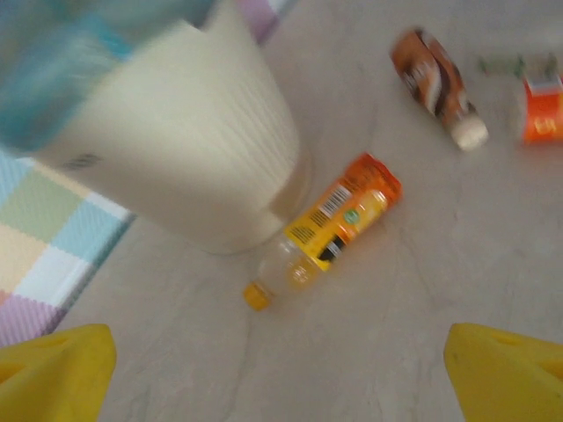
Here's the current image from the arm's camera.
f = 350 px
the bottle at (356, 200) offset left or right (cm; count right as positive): 8.0
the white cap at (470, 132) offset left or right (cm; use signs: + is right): 20.4
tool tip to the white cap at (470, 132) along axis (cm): 29.4
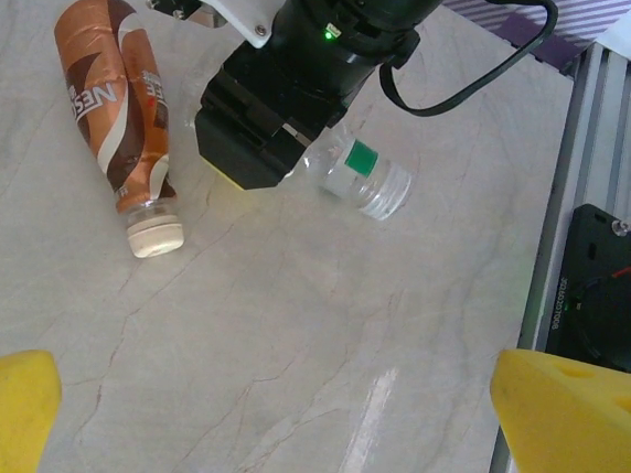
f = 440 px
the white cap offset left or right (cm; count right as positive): -7.0
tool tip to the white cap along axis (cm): 15.5
